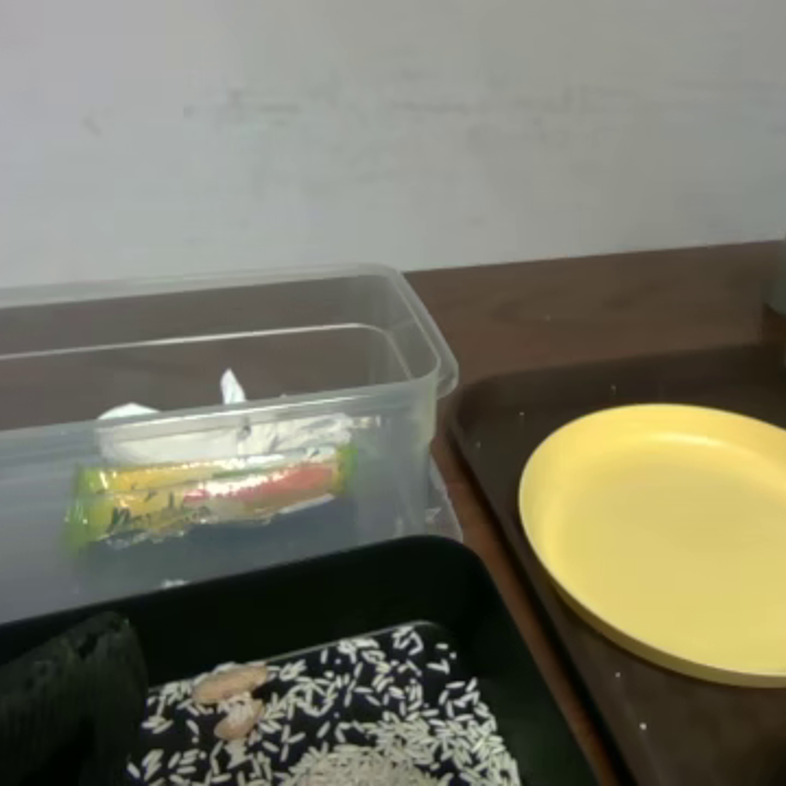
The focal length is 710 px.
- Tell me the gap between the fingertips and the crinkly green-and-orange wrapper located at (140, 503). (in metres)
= 0.201
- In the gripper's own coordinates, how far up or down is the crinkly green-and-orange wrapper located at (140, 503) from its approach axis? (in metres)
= 0.077 down
